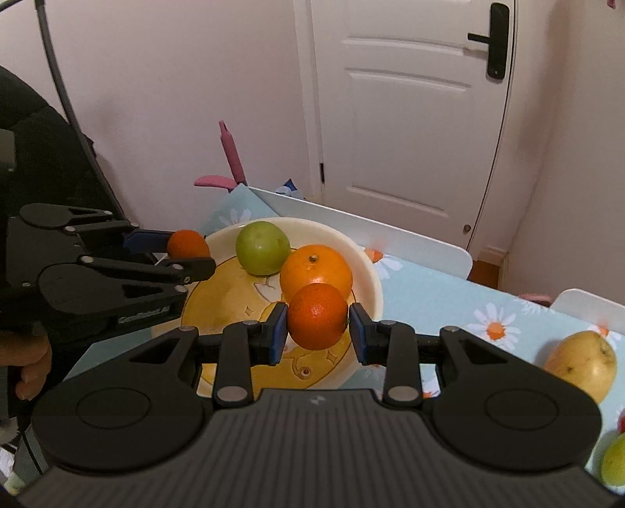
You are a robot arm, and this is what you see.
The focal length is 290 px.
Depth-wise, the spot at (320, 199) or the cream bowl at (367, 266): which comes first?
the cream bowl at (367, 266)
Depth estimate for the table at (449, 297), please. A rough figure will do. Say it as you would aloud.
twenty-six centimetres
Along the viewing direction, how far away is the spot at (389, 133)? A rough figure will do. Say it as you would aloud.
one hundred twelve centimetres
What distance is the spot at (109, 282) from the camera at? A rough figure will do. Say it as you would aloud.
twelve centimetres
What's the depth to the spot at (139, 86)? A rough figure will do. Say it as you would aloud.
fifty-six centimetres
